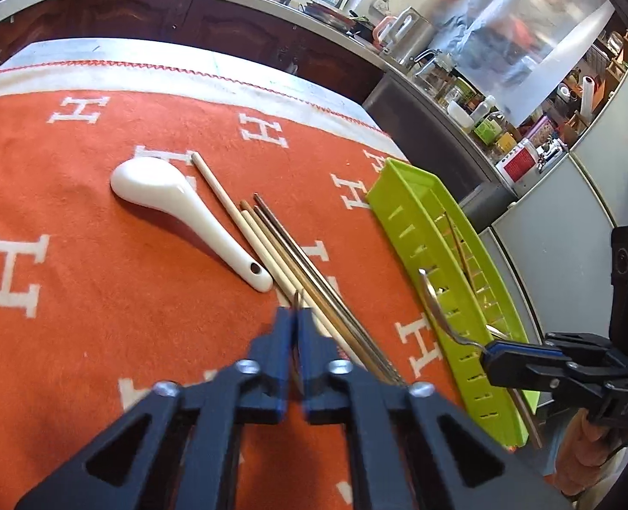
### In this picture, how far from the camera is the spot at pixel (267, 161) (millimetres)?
Close to 205 mm.

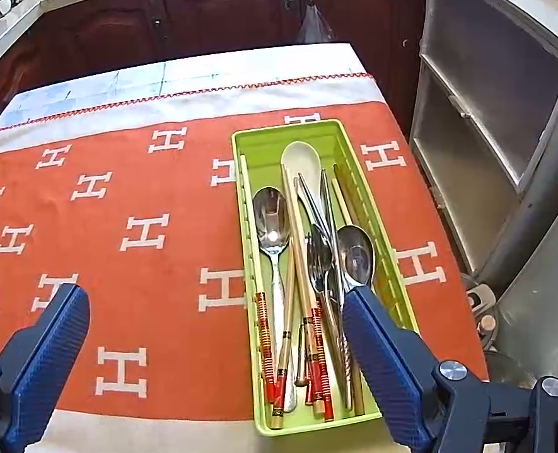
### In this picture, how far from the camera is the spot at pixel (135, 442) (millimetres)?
Close to 251 mm.

